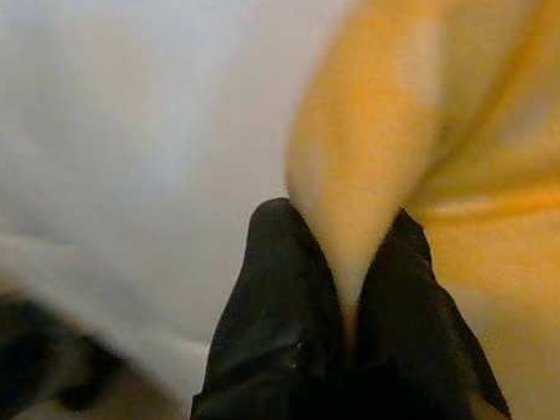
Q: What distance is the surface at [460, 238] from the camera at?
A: 0.093 m
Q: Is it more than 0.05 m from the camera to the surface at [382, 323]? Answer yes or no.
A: yes
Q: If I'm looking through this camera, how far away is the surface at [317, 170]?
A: 0.075 m
